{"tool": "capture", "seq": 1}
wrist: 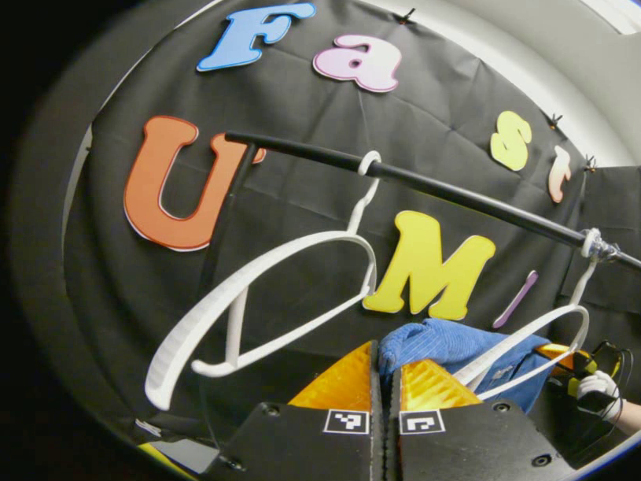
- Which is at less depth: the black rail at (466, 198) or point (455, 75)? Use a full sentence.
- Of the two, the black rail at (466, 198) and point (455, 75), the one nearest the camera is the black rail at (466, 198).
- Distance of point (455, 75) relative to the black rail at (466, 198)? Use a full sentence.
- The actual distance between the black rail at (466, 198) and point (455, 75) is close to 637 millimetres.
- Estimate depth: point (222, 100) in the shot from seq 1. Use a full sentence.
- The image puts point (222, 100) in the shot from seq 1 at a depth of 427 millimetres.
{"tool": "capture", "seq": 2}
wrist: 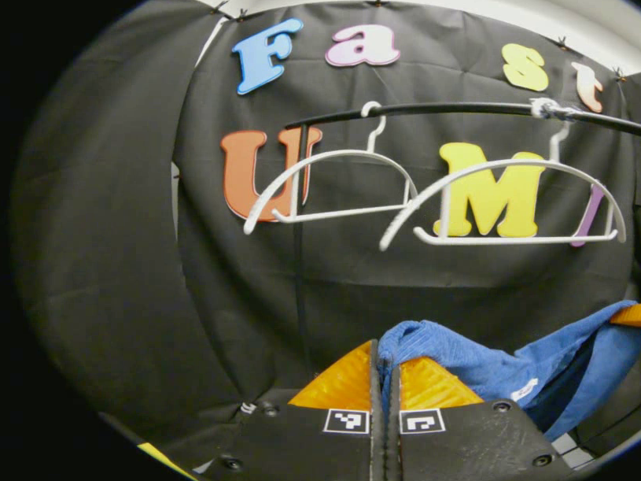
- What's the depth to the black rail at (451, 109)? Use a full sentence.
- The image puts the black rail at (451, 109) at a depth of 224 millimetres.
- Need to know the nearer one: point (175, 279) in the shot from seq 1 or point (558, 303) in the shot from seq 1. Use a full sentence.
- Checking point (175, 279) in the shot from seq 1 against point (558, 303) in the shot from seq 1, the one with less depth is point (175, 279) in the shot from seq 1.
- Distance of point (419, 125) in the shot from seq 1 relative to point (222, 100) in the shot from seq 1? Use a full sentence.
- Point (222, 100) in the shot from seq 1 and point (419, 125) in the shot from seq 1 are 456 millimetres apart.
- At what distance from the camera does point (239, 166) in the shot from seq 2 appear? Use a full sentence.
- From where the picture was taken, point (239, 166) in the shot from seq 2 is about 664 millimetres away.
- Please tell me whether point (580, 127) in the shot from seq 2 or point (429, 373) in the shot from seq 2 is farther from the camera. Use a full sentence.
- Looking at point (580, 127) in the shot from seq 2 and point (429, 373) in the shot from seq 2, the one further back is point (580, 127) in the shot from seq 2.
